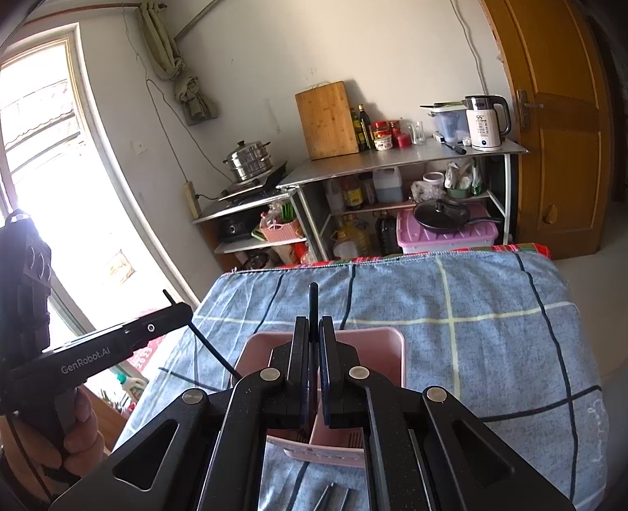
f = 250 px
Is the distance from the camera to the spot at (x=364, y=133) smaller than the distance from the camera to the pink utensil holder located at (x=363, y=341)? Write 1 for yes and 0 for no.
0
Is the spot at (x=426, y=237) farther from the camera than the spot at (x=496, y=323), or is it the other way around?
spot at (x=426, y=237)
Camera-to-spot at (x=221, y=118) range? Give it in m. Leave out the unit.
1.46
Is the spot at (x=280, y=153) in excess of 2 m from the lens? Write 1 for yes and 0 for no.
0
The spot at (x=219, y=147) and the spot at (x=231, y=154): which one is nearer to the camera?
spot at (x=231, y=154)
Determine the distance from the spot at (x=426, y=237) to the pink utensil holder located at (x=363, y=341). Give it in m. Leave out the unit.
1.08
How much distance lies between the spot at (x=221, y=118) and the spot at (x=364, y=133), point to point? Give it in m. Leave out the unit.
0.98
